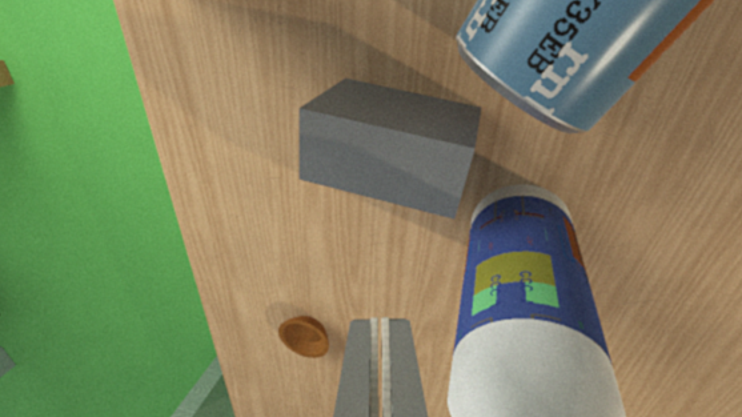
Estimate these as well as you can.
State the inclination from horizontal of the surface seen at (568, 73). around 9 degrees
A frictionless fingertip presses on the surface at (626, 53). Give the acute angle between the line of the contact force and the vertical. around 29 degrees
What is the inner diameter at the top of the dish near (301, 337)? around 4.3 centimetres
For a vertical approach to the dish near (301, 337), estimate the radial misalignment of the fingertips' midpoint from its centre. around 23.8 centimetres
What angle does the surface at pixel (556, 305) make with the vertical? around 0 degrees
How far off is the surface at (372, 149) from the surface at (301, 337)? around 26.1 centimetres
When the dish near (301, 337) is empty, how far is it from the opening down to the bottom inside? around 1.1 centimetres
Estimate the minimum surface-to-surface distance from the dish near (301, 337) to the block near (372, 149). around 18.1 centimetres
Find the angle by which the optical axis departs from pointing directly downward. around 35 degrees
